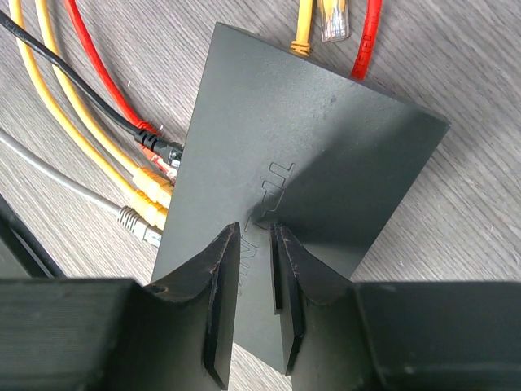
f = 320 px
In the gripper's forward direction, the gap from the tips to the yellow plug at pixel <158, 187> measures 3.9 centimetres.
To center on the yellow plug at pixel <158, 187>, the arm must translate left.
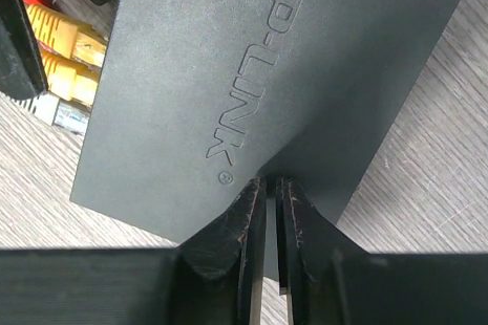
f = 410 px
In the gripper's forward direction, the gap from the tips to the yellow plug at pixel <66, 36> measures 4.1 centimetres.
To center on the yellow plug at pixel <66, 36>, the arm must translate left.
